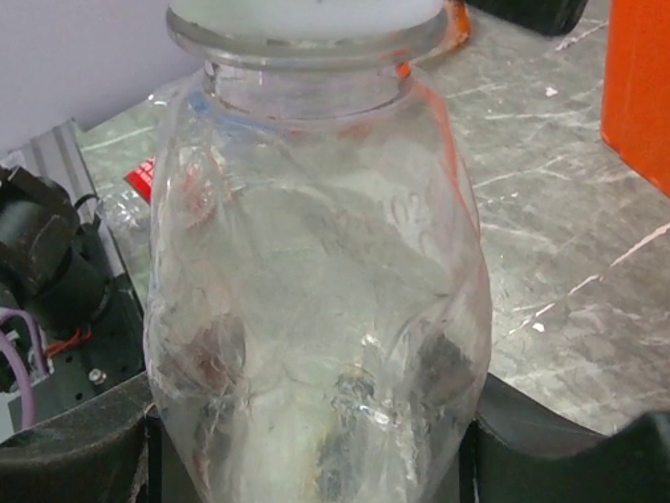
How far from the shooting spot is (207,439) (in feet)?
0.27

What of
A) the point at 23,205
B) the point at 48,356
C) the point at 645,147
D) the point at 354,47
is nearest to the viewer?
the point at 354,47

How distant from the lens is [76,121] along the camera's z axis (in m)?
0.71

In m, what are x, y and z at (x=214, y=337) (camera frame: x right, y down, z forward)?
(-0.018, 0.013, 0.084)

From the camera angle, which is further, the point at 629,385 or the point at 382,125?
the point at 629,385

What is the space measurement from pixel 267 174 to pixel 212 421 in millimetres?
37

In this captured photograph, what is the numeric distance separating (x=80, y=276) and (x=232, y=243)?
0.44 meters

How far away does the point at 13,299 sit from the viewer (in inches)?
16.95

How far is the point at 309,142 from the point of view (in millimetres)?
87

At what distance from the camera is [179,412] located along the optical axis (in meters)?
0.09

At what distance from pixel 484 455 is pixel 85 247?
1.813 feet

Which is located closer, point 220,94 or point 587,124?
point 220,94

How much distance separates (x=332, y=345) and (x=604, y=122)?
18.92 inches

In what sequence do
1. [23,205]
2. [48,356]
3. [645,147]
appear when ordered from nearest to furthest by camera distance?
[23,205] < [645,147] < [48,356]

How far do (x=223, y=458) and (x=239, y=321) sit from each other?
0.064 ft

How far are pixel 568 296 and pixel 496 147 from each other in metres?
0.17

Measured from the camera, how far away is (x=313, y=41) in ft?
0.26

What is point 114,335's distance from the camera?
0.49 m

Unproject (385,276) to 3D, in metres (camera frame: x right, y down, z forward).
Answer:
(0.008, 0.004, 0.087)

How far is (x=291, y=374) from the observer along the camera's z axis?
8.2 centimetres

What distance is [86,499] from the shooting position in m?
0.06

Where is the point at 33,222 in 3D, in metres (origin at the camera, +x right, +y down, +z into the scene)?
(-0.216, -0.021, 0.417)

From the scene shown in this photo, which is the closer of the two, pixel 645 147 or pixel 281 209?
pixel 281 209
